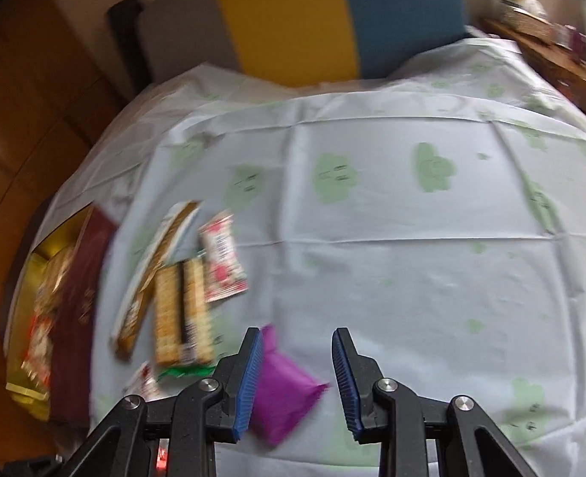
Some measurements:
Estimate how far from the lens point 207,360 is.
16.4 centimeters.

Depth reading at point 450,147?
23.1 centimeters.

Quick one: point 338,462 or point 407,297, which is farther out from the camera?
Point 407,297.

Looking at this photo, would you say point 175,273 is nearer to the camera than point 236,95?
Yes.

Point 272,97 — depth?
67.0 centimeters.

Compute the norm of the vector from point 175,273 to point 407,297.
18.7 centimeters.

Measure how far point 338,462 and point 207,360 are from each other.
11.5 centimeters.

